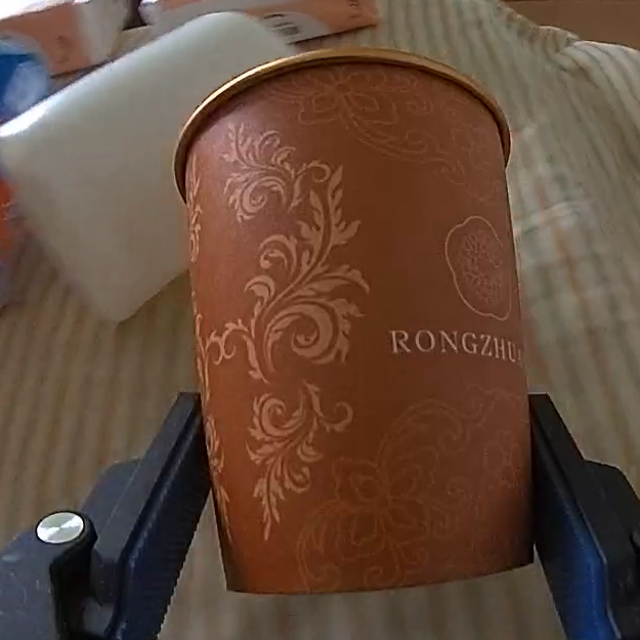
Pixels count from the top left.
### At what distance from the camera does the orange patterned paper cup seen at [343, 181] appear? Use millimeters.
Roughly 95 mm.

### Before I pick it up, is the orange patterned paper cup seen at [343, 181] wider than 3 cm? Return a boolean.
True

